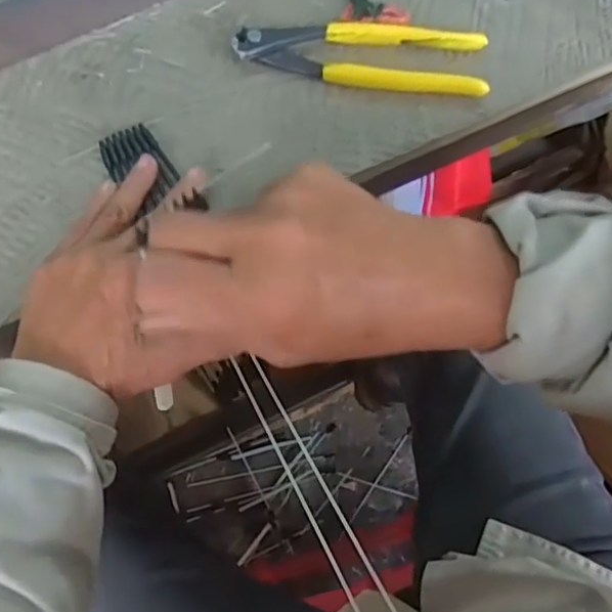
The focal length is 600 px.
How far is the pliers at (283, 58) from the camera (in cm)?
39.3
